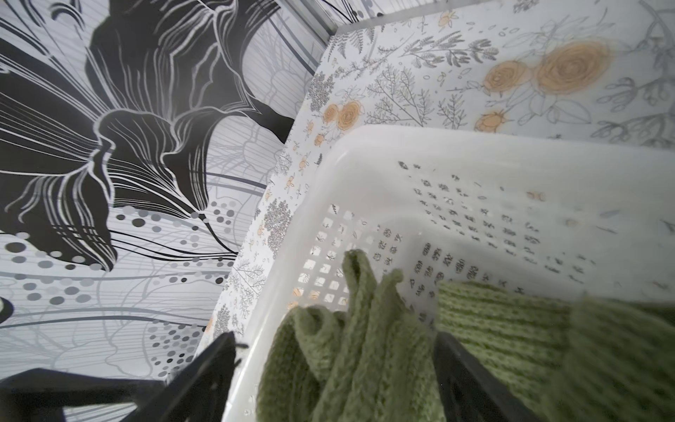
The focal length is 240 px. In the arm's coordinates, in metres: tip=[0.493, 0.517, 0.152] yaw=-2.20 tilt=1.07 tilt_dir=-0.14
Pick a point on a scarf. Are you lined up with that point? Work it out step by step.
Scarf: pixel (366, 347)
Spot straight below the gripper: (441, 337)
Offset right in the picture: about -0.011 m
Offset up in the picture: about -0.003 m
Picture right, in the arm's axes = (cos(yaw), sin(yaw)) = (cos(-2.20), sin(-2.20)) = (-0.589, -0.808)
Picture up, in the arm's axes = (-sin(yaw), cos(yaw)) = (0.808, -0.589)
Move = offset right * picture right + offset up * picture up = -0.011 * (-0.589, -0.808) + (-0.003) * (0.808, -0.589) = (0.004, 0.011) m
Goal = tip + move = (0.493, 0.517) + (0.004, 0.011) = (0.497, 0.528) m
Length of the move = sqrt(0.004^2 + 0.011^2) = 0.012 m
Lined up (within 0.02 m)? 0.012 < 0.02, so yes
